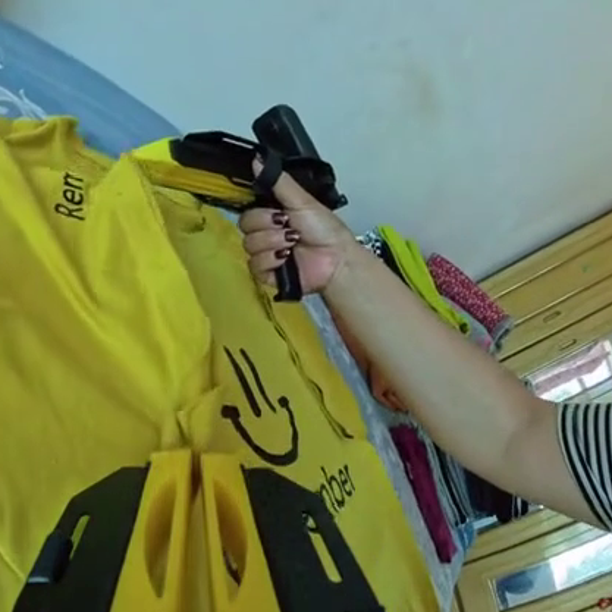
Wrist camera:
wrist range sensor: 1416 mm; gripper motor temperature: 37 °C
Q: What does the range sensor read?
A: 1416 mm
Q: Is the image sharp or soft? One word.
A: Soft
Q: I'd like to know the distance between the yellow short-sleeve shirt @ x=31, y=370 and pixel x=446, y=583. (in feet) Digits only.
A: 4.2
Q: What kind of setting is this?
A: It looks like a bedroom, with clothes laid out near wooden furniture.
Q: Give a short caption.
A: Handling a yellow smiley-face garment
